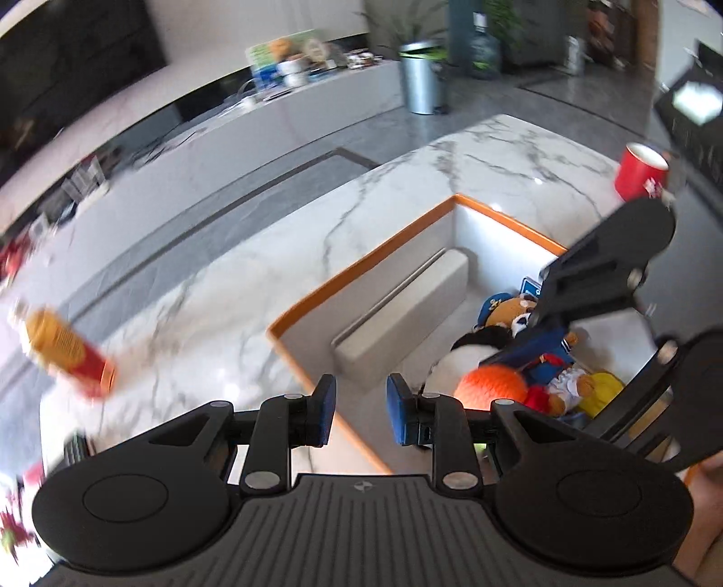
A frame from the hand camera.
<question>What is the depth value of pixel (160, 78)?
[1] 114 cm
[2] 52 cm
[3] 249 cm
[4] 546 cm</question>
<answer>1</answer>
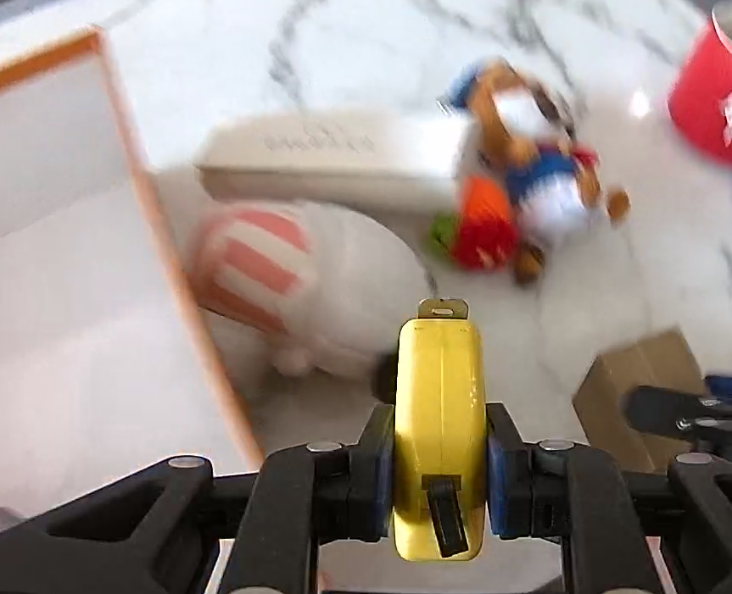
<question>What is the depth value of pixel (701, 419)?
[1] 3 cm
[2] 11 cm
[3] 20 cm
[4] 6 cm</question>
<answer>3</answer>
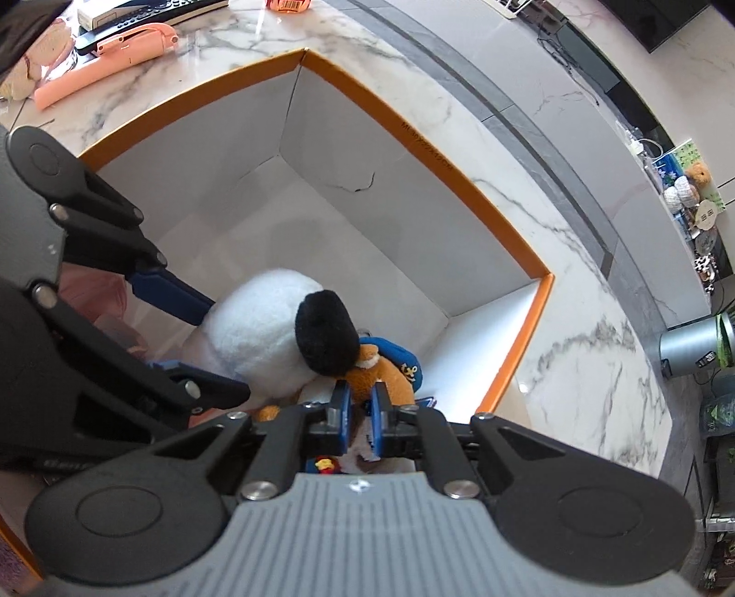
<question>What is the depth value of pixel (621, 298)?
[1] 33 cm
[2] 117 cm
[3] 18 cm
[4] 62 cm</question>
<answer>2</answer>
